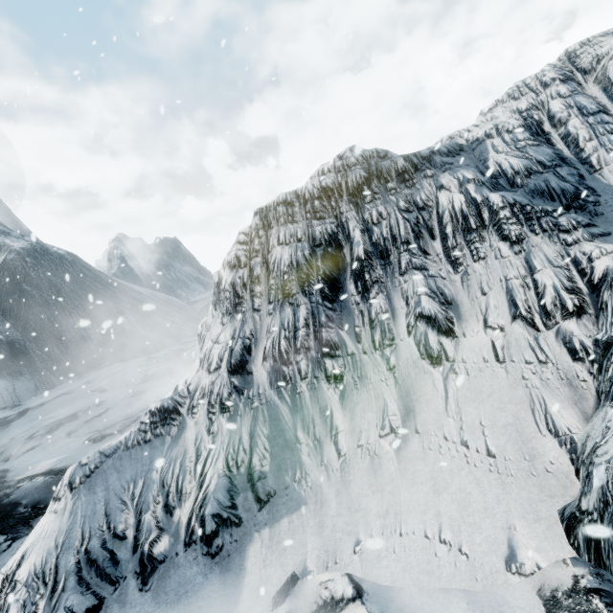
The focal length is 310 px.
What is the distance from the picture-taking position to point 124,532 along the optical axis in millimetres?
3934

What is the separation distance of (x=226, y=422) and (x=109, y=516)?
6.04ft

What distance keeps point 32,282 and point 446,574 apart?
28.6m

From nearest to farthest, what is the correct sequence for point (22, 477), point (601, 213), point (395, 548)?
point (395, 548)
point (601, 213)
point (22, 477)

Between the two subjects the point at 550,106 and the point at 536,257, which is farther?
the point at 550,106

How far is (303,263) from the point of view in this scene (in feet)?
19.6

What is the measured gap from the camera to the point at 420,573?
2.89m

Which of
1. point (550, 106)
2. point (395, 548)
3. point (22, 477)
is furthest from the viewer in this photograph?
point (22, 477)

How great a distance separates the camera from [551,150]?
19.9ft

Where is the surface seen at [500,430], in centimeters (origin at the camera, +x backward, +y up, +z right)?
(-361, -146, 228)

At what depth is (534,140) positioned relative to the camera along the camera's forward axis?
629cm

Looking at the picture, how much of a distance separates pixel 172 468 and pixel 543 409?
16.4 ft

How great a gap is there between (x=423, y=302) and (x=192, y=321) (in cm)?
2749

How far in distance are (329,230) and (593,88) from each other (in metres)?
6.44

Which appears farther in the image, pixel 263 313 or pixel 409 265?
pixel 263 313

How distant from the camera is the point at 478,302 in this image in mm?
4727

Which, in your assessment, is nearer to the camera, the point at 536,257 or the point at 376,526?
the point at 376,526

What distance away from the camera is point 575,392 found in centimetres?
356

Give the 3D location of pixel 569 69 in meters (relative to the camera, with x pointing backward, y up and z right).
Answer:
(-7.04, 5.44, 6.03)

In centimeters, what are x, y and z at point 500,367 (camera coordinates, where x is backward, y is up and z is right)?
(-408, -81, 258)

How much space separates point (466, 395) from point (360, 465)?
1682 millimetres

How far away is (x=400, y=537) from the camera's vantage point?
3197 millimetres

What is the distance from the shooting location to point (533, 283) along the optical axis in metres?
4.42
